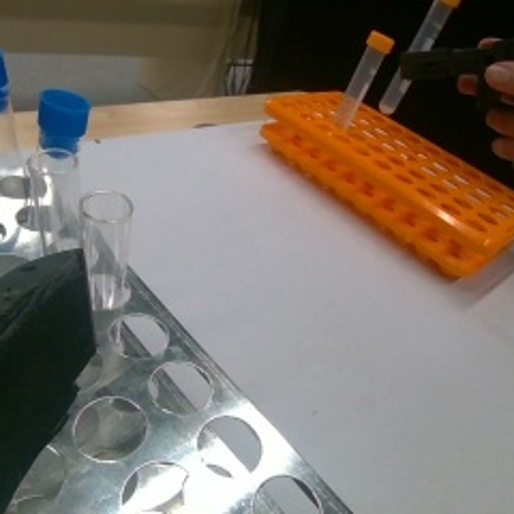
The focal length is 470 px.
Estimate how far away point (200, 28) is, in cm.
167.1
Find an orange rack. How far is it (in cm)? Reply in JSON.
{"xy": [446, 210], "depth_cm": 35.3}
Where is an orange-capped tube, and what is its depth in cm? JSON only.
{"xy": [380, 43], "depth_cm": 38.3}
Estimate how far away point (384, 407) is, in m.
0.248
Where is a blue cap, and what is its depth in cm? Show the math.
Position in the image: (65, 108)
Edges: (59, 147), (67, 91)
Apparent size = sqrt((67 - 59)^2 + (147 - 91)^2) = 57 px
Real size ≈ 2.0 cm
Depth = focal length * real size / apparent size = 470 * 2.0 / 57 = 16.5 cm
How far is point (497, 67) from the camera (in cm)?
36.6
